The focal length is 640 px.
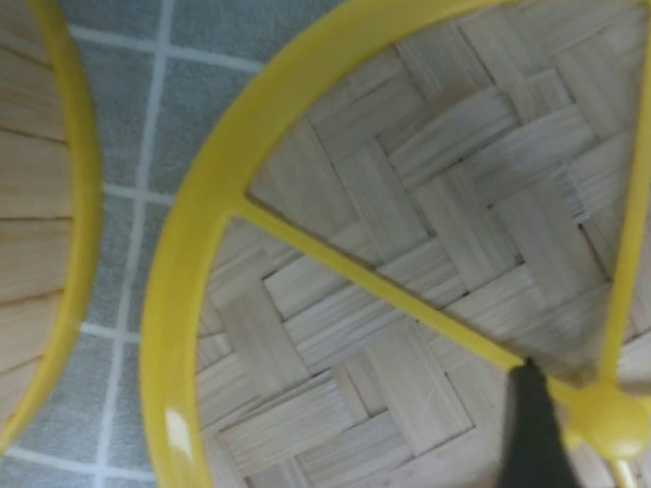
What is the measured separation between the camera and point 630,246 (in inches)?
7.12

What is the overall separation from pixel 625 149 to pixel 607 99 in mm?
15

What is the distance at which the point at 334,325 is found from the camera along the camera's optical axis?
0.19 m

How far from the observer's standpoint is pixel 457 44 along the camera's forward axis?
0.18 m

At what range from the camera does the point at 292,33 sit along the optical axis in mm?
189

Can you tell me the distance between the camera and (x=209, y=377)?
0.646 feet

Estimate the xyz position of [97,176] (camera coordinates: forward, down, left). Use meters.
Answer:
(0.195, -0.019, 0.065)

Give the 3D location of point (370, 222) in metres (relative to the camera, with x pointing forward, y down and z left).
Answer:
(0.189, -0.006, -0.013)

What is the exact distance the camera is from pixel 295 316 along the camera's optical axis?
19.2 centimetres

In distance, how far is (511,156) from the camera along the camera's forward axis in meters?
0.18

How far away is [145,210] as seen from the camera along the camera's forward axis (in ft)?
0.64

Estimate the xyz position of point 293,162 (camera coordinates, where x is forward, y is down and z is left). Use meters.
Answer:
(0.189, -0.024, 0.009)

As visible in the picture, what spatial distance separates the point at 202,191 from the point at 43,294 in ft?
0.16

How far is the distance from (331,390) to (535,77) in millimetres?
110

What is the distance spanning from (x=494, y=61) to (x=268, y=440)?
130 mm

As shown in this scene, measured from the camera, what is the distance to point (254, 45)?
0.622ft

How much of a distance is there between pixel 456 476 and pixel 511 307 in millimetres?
54

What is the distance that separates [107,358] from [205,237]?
48 millimetres
